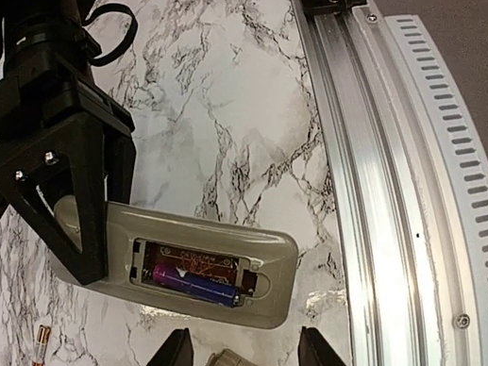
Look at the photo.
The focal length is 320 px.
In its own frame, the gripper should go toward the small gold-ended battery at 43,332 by 18.6 cm to the left and 14.0 cm down.
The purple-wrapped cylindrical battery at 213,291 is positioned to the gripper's left.
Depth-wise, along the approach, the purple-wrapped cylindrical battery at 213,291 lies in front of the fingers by 4.1 cm.
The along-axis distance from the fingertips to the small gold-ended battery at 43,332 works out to 9.1 cm.
